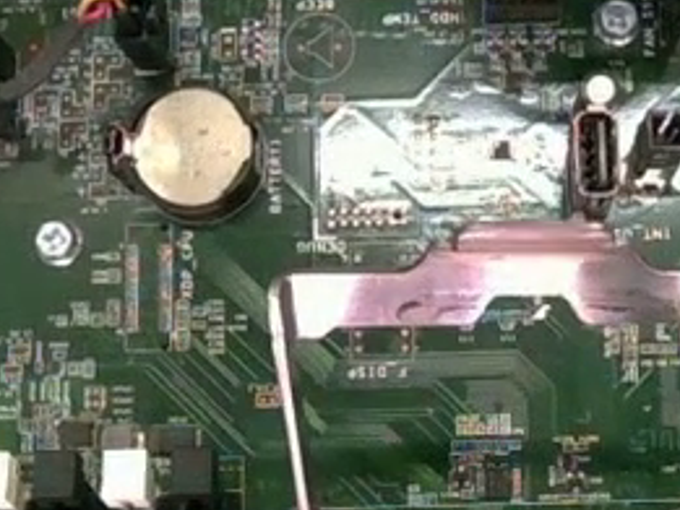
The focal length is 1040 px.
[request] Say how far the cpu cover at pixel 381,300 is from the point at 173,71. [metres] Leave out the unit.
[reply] 0.055
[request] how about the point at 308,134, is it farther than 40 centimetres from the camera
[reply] No
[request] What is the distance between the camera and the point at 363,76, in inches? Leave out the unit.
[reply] 7.1
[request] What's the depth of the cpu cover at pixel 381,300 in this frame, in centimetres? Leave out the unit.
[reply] 16.6
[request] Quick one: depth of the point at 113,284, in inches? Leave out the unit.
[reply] 7.0
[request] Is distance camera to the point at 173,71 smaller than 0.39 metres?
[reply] Yes
